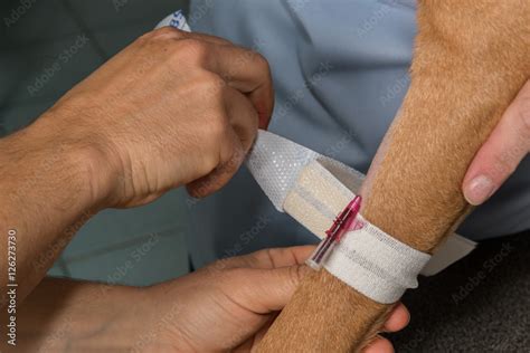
Q1. Quick one: depth of the white medical tape located at [324, 201], in millimetres? Answer in JSON.
A1. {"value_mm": 638}

Q2. Tell me how far into the scene point [138, 185] sits, measured from the camera. Use millimetres. Answer in JSON.
A2. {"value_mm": 636}

Q3. depth from camera for point [58, 179]
Use millimetres. Answer in JSON.
A3. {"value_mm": 603}

Q4. What's the distance to point [401, 244] from the camera position, in millimetres? Answer in JSON.
A4. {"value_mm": 594}

Q5. is point [243, 112] further away than 430 mm from cam
Answer in JSON.
A5. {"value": true}

Q6. I want to know how far point [58, 179] is from the white medical tape located at [324, 201]. Use millimetres. Answer in JSON.
A6. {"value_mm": 143}

Q7. Point [138, 185] from point [243, 112], distance, in millimetres? Answer in JSON.
A7. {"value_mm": 76}

